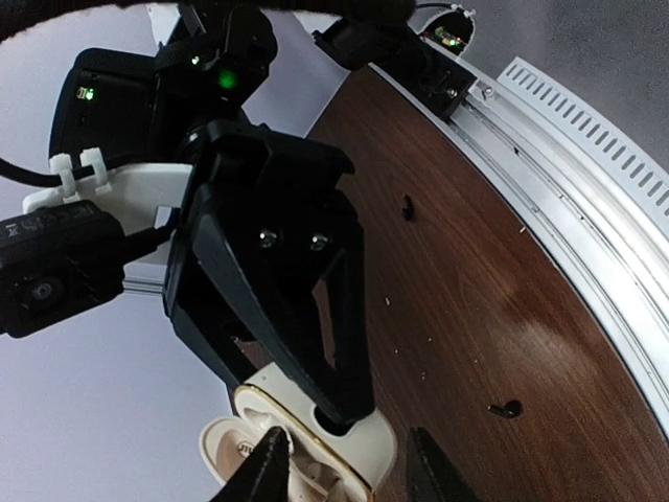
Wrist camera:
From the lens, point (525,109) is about 30.6 centimetres away.
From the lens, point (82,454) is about 48.5 centimetres away.
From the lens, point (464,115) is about 36.6 centimetres away.
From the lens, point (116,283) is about 10.9 centimetres away.
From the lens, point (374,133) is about 48.1 centimetres away.
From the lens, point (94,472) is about 47.8 centimetres away.
